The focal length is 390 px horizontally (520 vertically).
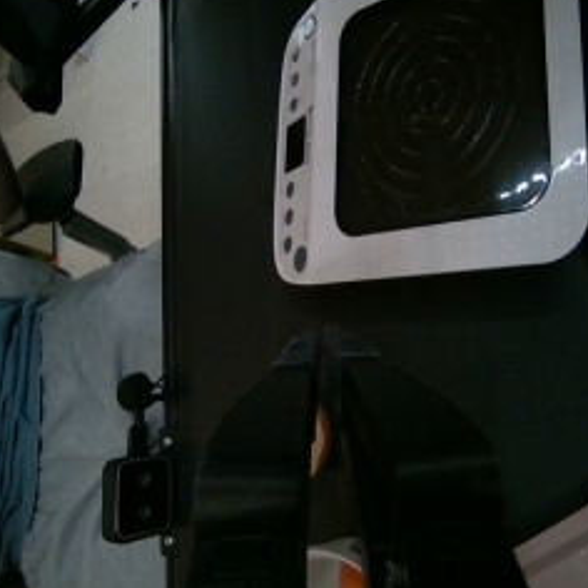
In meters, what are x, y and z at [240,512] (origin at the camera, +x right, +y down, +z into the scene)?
(-0.010, 0.029, 0.070)

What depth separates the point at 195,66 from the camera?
386 millimetres

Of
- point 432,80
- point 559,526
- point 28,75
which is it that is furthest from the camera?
point 28,75

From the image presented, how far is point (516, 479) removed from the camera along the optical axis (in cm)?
19.6

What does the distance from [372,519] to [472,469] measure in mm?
41

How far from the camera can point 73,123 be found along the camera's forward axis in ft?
6.192

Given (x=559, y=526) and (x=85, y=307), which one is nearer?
(x=559, y=526)

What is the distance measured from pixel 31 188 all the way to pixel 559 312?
709 mm

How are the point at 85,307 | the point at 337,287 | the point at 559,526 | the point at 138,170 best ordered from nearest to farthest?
the point at 559,526 < the point at 337,287 < the point at 85,307 < the point at 138,170

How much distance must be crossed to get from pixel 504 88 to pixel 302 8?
0.601ft

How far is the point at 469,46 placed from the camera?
0.212 meters

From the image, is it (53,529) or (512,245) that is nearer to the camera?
(512,245)

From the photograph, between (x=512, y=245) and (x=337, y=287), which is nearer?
(x=512, y=245)

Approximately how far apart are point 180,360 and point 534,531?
0.266 meters

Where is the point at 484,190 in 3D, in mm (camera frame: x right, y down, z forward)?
(97, -39, 197)

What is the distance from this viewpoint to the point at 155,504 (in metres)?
0.305

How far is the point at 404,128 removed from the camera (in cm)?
22.6

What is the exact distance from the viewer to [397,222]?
22.0 centimetres

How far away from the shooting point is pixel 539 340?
200 millimetres

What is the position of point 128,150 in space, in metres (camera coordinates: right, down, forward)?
(-0.669, -0.433, 1.596)

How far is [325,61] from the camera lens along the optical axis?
0.262 meters

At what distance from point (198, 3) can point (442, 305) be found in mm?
338

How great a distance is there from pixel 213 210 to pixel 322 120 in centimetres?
12.7
